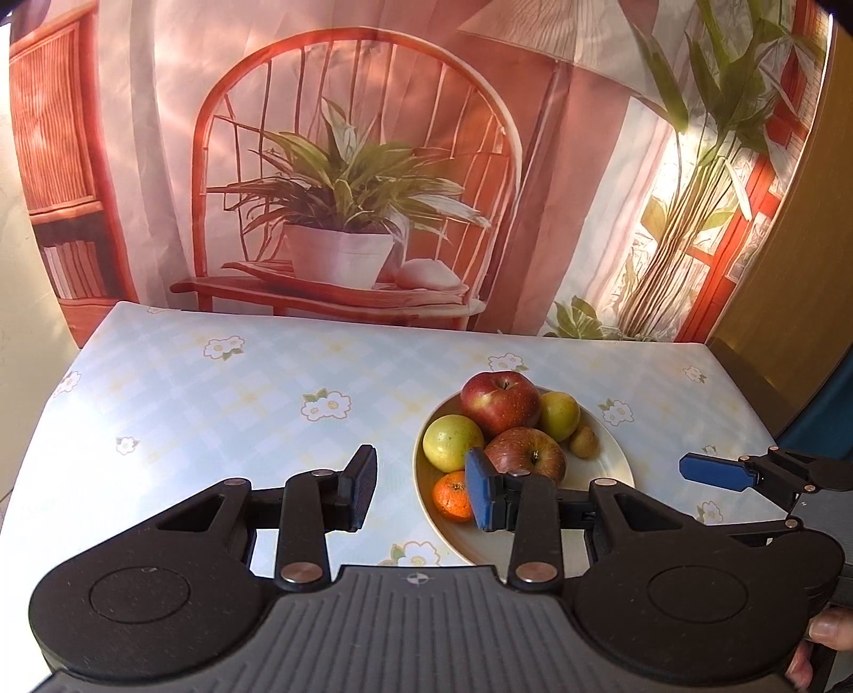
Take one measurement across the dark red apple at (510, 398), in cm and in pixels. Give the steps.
Real span: about 6.5 cm
Endpoints: (462, 411), (538, 391)
Span in the image = sqrt((538 - 462)^2 + (411 - 391)^2) = 79 px
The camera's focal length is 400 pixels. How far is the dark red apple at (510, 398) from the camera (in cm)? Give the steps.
Distance from the camera = focal length * real span / span in the image = 400 * 6.5 / 79 = 32.9 cm
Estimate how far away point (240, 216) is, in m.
0.450
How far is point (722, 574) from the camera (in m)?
0.048
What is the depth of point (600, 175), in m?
0.445
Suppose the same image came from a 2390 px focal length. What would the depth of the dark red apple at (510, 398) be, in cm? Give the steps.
Distance from the camera = focal length * real span / span in the image = 2390 * 6.5 / 79 = 196.6 cm
